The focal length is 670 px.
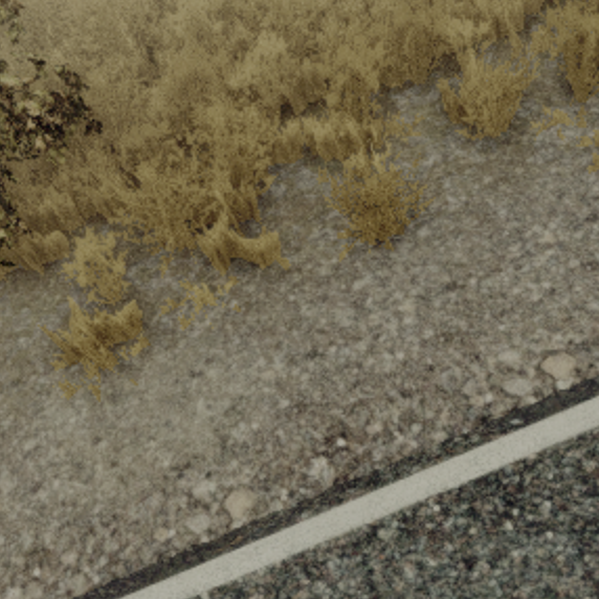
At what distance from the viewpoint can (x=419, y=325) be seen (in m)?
4.35

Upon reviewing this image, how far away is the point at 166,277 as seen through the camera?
17.2ft

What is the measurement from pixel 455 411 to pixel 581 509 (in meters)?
0.90

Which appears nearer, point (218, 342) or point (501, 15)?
point (218, 342)

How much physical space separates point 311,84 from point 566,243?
9.92 ft

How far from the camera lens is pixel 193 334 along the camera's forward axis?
4.76m

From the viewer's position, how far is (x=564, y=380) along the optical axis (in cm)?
379

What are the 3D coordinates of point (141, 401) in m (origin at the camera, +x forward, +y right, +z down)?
(4.45, -1.08, 0.71)

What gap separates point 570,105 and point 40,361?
433 cm

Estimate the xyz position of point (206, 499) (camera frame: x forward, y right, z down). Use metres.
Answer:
(3.79, -0.55, 1.19)

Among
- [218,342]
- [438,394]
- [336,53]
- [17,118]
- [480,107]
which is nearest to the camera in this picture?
[438,394]

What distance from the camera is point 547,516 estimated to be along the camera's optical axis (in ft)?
10.3

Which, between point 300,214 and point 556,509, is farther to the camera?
point 300,214

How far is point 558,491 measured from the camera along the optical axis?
3218 mm

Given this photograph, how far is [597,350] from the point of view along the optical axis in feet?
12.8

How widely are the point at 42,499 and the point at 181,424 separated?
1.02 meters

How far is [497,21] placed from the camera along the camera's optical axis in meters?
6.30

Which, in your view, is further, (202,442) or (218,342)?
(218,342)

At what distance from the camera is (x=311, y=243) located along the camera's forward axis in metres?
5.09

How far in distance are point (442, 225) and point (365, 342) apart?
3.61 feet

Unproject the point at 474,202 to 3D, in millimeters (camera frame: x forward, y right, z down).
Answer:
(4985, 1203, -616)

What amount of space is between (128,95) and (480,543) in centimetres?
581

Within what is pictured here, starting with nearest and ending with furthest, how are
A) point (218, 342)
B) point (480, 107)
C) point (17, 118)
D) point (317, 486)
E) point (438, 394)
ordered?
point (317, 486), point (438, 394), point (218, 342), point (17, 118), point (480, 107)
